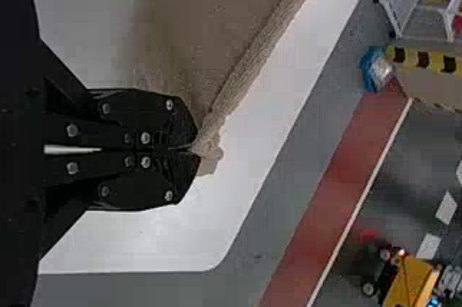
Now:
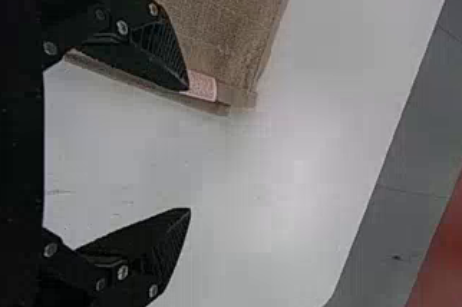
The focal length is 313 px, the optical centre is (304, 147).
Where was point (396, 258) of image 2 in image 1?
[259, 257]
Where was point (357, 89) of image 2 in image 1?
[262, 126]
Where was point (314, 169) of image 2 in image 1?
[229, 172]
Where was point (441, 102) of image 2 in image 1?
[309, 128]
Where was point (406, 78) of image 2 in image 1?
[290, 122]
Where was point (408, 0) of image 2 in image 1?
[297, 79]
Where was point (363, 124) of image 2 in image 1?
[262, 147]
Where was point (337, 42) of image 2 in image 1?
[255, 98]
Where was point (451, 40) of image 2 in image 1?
[322, 81]
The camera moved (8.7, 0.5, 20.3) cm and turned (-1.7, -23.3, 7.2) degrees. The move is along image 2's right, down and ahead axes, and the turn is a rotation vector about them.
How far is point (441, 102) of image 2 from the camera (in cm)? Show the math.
Match in image 1: (309, 128)
Lens distortion: small
With the camera's turn undone = (309, 128) rotated by (1.7, 23.3, -7.2) degrees = (441, 107)
Parallax in y = 107 - 102 = 5 px, too small to triangulate
Estimated depth ≈ 165.6 cm
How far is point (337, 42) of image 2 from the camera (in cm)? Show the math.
Match in image 1: (255, 98)
Lens distortion: small
With the camera's turn undone = (255, 98) rotated by (1.7, 23.3, -7.2) degrees = (377, 86)
Parallax in y = 86 - 42 = 44 px
Pixels from centre = 86 - 147 = -61 px
Depth = (focal length · move down - pixels from centre · move ahead) / parallax = (313 · 0.5 - (-61) · 20.3) / 44 = (156.5 - (-1238.3)) / 44 = 1394.8 / 44 = 31.7 cm
